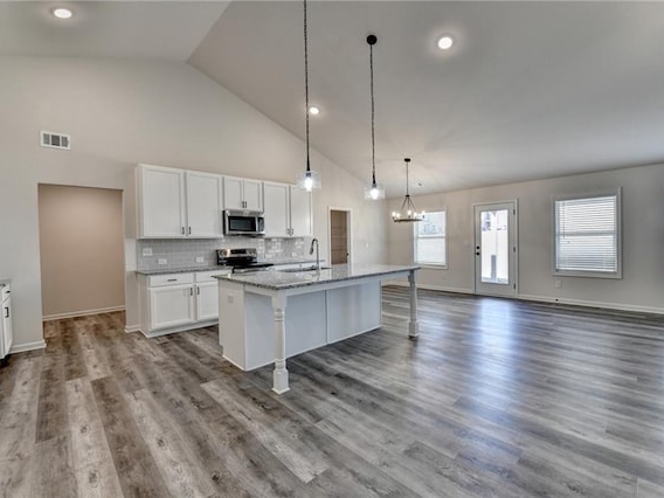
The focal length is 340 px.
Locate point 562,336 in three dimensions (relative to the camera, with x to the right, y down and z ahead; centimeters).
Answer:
(284, 107, 423)

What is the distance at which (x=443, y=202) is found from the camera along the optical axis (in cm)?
789

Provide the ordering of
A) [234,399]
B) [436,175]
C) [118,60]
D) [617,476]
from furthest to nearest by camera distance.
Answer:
[436,175]
[118,60]
[234,399]
[617,476]

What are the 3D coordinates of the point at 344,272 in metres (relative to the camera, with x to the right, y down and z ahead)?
(0.13, 0.25, 3.57)

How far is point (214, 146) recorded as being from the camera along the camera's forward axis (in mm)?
5510

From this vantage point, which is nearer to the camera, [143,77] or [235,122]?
[143,77]

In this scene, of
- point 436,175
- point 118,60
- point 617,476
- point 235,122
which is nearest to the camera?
point 617,476

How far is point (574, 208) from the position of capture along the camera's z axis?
6.15 meters

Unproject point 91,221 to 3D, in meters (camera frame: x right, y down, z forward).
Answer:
(-4.26, -0.49, 5.81)

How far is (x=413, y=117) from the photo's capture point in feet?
16.7

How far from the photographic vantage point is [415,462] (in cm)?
192

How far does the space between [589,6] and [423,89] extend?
1783mm

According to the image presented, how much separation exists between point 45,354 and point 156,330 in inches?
45.7

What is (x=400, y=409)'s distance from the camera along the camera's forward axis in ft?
8.21

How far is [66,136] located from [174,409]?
12.7 feet

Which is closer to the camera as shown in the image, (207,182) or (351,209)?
(207,182)

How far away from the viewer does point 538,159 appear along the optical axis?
5.67 m

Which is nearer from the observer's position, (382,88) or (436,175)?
(382,88)

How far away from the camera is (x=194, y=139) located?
529 cm

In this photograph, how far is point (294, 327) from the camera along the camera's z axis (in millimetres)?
3635

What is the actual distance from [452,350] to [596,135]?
3669 mm

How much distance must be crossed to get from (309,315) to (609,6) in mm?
3990

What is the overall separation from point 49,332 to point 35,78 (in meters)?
3.36
